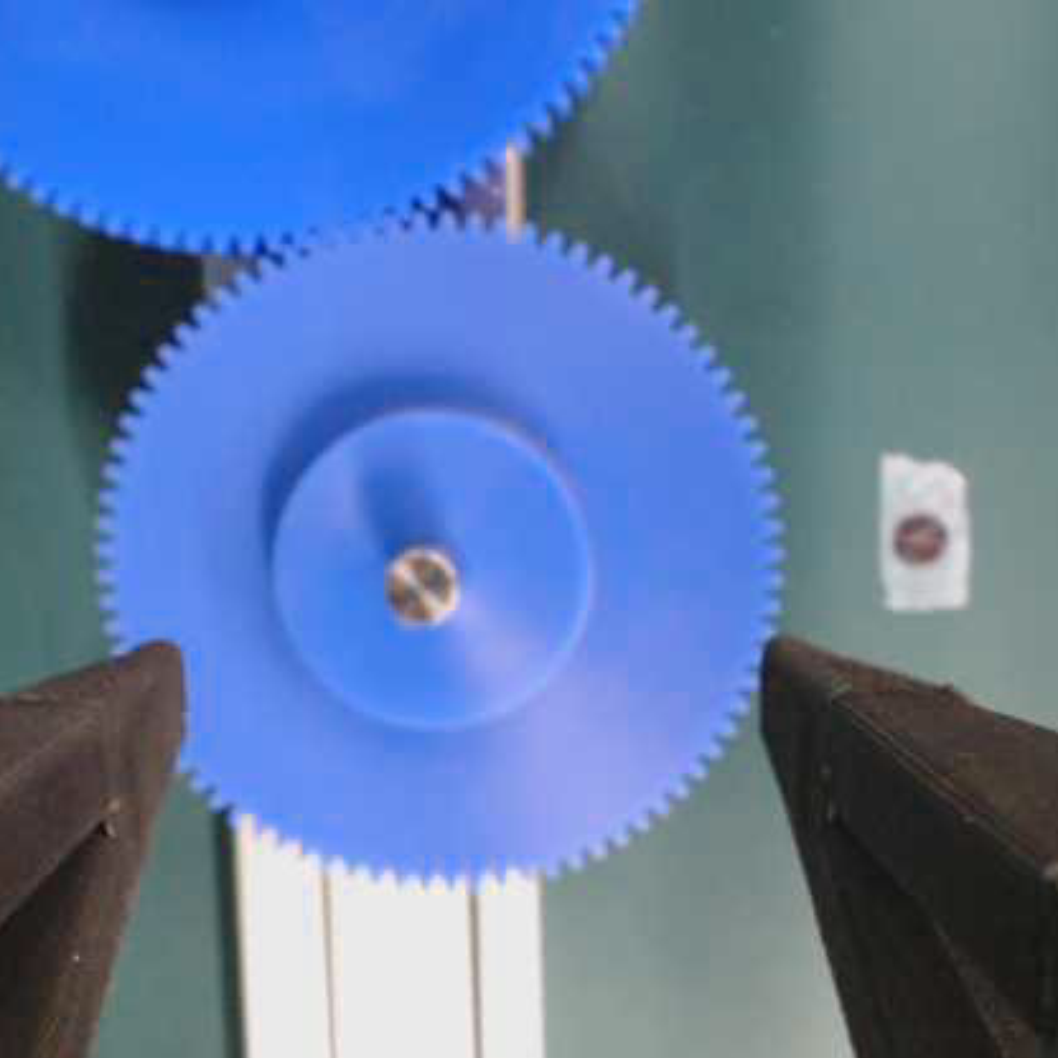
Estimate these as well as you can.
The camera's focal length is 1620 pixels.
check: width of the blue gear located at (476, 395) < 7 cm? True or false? False.
